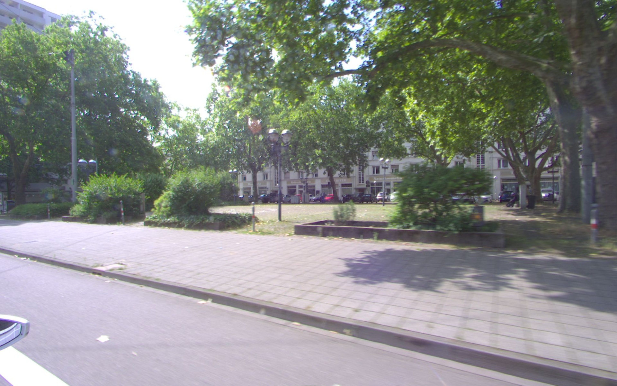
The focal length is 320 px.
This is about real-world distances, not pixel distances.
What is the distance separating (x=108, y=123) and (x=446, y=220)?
124ft

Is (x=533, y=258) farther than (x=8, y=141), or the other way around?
(x=8, y=141)

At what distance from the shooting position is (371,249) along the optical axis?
7.61 m

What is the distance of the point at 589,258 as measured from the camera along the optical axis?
610 centimetres

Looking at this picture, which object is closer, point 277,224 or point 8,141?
point 277,224

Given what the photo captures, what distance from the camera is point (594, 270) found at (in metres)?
5.36

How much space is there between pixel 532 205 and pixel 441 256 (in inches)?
777

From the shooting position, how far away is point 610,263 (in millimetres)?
5747

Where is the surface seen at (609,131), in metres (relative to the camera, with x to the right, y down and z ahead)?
(7.52, -1.63, 7.89)

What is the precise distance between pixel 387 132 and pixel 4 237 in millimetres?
33067

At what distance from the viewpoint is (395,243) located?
8.27 m

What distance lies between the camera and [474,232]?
7.55 m

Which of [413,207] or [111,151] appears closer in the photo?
[413,207]

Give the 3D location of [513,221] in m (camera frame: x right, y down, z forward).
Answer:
(8.36, 0.90, 12.90)

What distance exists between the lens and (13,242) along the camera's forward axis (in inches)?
412

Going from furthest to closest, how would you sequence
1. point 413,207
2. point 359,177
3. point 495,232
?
point 359,177
point 413,207
point 495,232

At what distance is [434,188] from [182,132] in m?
53.2

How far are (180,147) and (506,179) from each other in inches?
2292

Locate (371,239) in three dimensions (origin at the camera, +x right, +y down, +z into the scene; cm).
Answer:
(172, 108, 874)

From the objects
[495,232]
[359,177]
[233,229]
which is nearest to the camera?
[495,232]

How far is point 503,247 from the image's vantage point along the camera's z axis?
7.15 meters

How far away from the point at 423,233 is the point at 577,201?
1143cm

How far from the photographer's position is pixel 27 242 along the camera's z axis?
10429 mm
